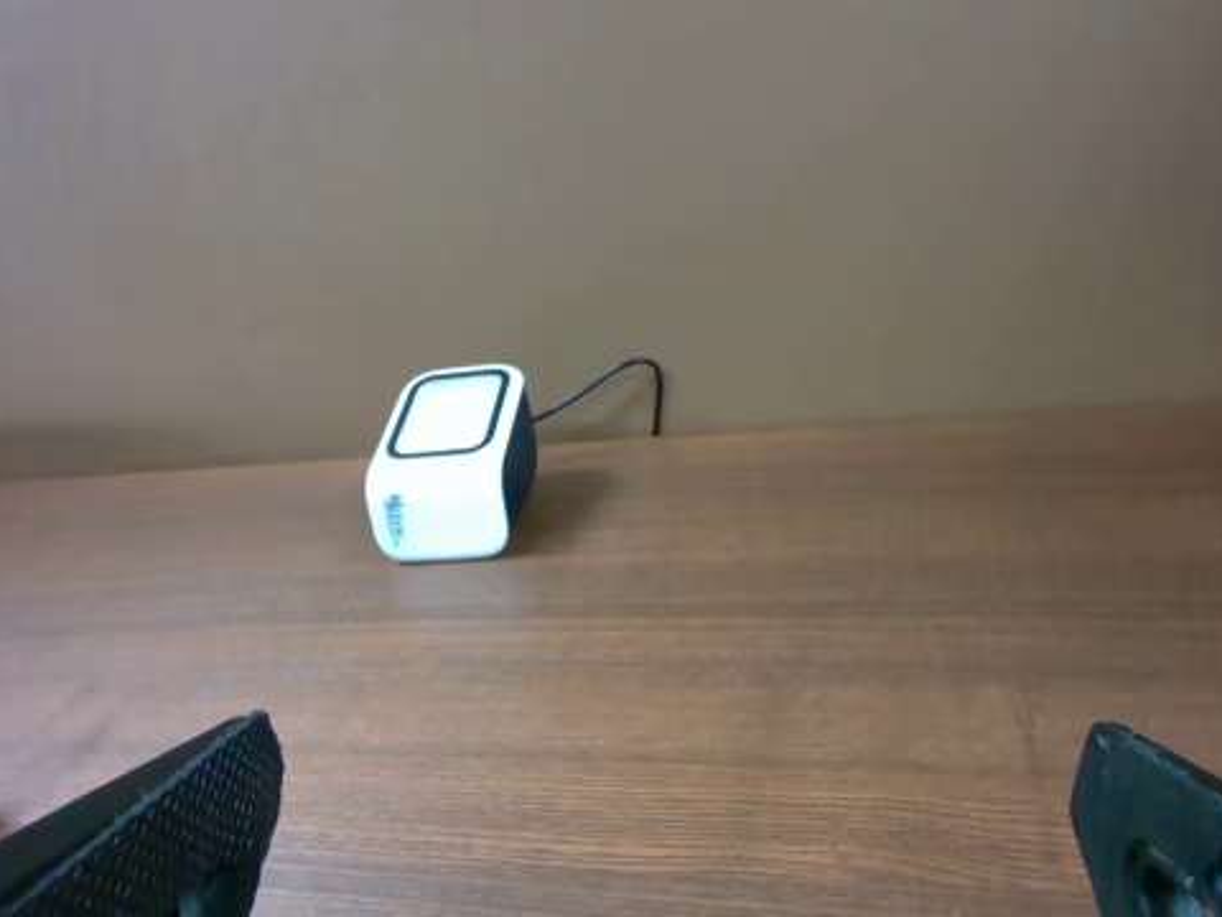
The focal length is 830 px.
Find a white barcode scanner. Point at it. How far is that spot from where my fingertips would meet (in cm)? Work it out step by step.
Where the fingertips would meet: at (675, 759), depth ≈ 9.5 cm
White barcode scanner: at (456, 459), depth ≈ 50.3 cm
Forward = object depth − fingertip depth = 50.3 − 9.5 = 40.8 cm
Right of the fingertips ≈ -13.4 cm
Down from the fingertips ≈ -3.2 cm
Straight-line distance = √(forward² + right² + down²) = √(40.8² + (-13.4)² + (-3.2)²) = 43.1 cm
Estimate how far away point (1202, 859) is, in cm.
7.2
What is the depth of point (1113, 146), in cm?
51.7
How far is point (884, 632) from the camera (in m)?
0.396
